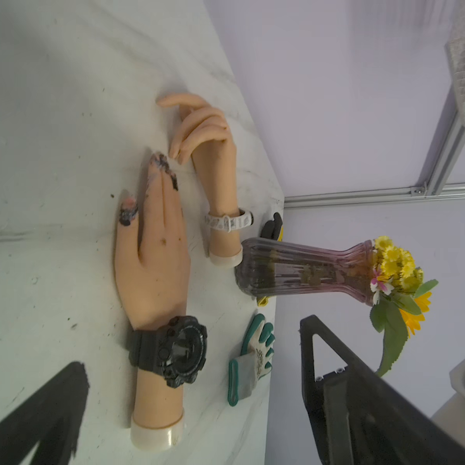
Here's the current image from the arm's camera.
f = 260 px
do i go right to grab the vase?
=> Yes.
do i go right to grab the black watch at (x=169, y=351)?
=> No.
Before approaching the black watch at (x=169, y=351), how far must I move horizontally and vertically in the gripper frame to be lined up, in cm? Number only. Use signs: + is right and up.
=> (-4.0, -9.2)
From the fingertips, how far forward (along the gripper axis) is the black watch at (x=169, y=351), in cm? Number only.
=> 8.6
